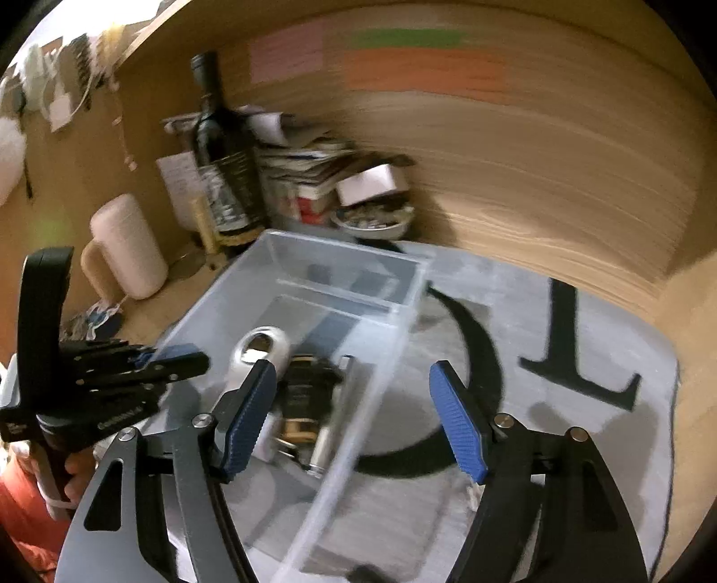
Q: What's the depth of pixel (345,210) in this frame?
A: 347 mm
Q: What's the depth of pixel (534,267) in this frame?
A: 339 mm
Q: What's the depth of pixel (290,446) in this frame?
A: 173 mm
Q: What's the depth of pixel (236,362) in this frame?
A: 204 mm
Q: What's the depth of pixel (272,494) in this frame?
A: 160 mm
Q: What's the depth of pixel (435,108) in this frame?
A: 274 mm
